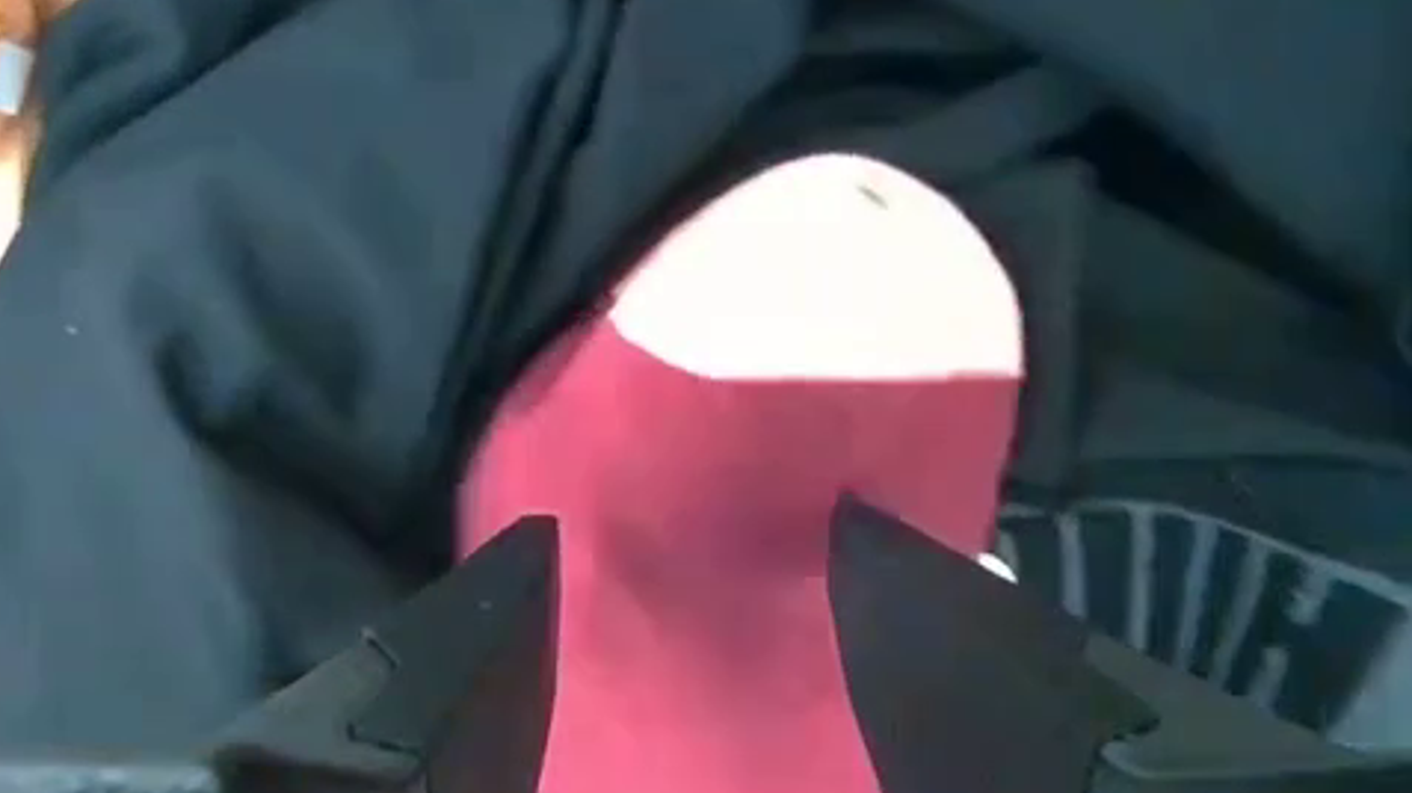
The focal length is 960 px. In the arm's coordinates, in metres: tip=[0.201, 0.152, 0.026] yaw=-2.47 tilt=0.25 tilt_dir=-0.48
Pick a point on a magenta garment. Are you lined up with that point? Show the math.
Magenta garment: at (703, 616)
Spot straight below the gripper: (713, 532)
Gap right in the picture ≈ -0.002 m
Gap up in the picture ≈ -0.012 m
Picture right, in the arm's axes = (cos(yaw), sin(yaw)) = (cos(-2.47), sin(-2.47)) = (-0.783, -0.622)
Picture up, in the arm's axes = (-sin(yaw), cos(yaw)) = (0.622, -0.783)
Move = gap right · picture right + gap up · picture up = -0.002 · (-0.783, -0.622) + (-0.012) · (0.622, -0.783) = (-0.006, 0.011) m
New position = tip + move = (0.201, 0.152) + (-0.006, 0.011) = (0.195, 0.163) m
Length of the move = √((-0.006)² + 0.011²) = 0.013 m
Lined up (within 0.02 m)? 0.013 < 0.02, so yes
